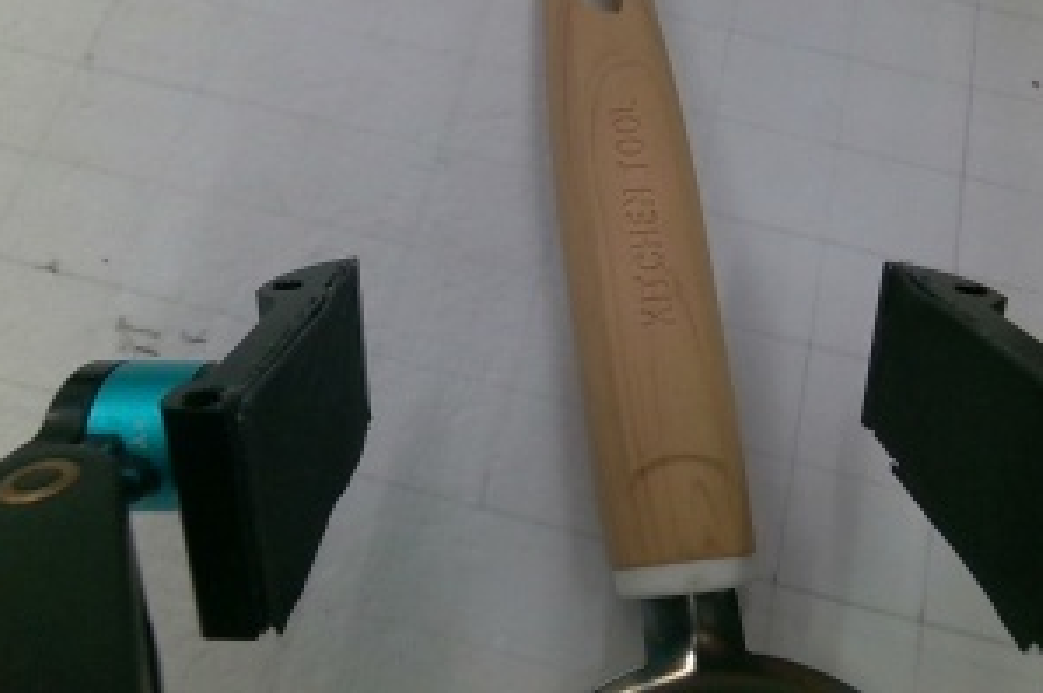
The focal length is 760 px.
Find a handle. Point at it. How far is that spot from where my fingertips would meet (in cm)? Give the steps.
Where the fingertips would meet: pixel (607, 323), depth ≈ 11.4 cm
Handle: pixel (649, 323), depth ≈ 11.3 cm
Forward = object depth - fingertip depth = 11.3 - 11.4 = -0.1 cm
Right of the fingertips ≈ 0.6 cm
Down from the fingertips ≈ 0.0 cm
Straight-line distance = √(forward² + right² + down²) = √((-0.1)² + 0.6² + 0.0²) = 0.6 cm
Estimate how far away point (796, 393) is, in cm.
12.9
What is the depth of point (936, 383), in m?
0.085
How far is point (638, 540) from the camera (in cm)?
10.6
